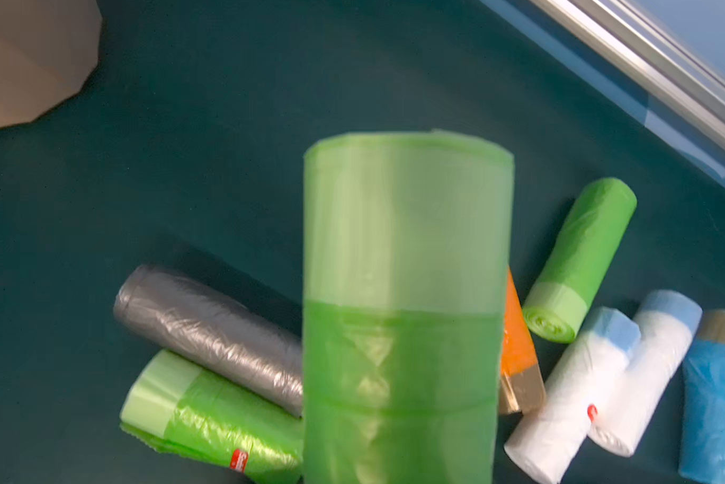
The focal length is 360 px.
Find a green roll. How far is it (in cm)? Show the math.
Position in the image: (567, 284)
Edge pixels: (541, 336), (618, 180)
Size in the image = √((618 - 541)² + (336 - 180)²) = 174 px
Real size ≈ 15.0 cm
Depth = focal length · real size / size in the image = 360 · 15.0 / 174 = 31.0 cm
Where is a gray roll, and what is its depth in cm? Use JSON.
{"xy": [168, 308], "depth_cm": 21.0}
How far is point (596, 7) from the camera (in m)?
0.30
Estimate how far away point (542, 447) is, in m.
0.26
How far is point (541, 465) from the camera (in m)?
0.26
